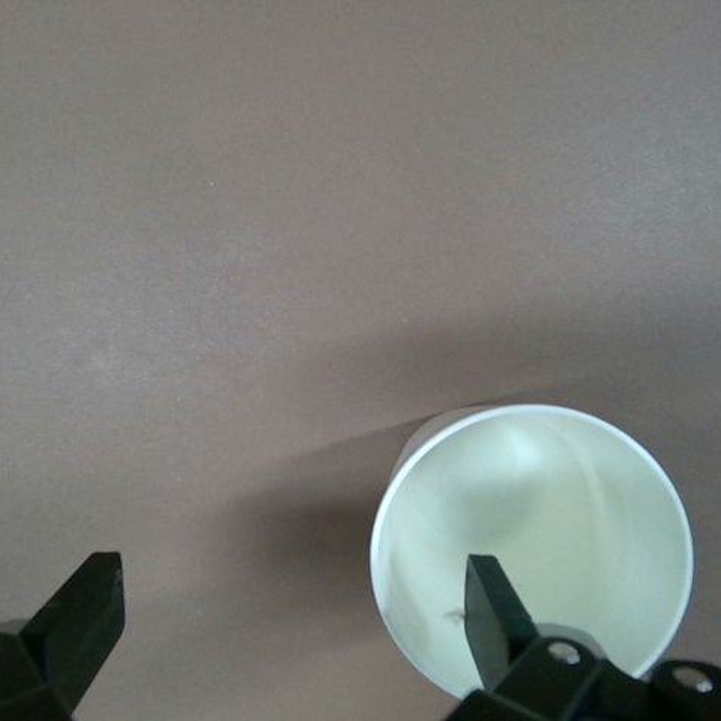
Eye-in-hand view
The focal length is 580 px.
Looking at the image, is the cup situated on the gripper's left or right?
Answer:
right
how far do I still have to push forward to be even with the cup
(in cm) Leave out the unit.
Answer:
4.9
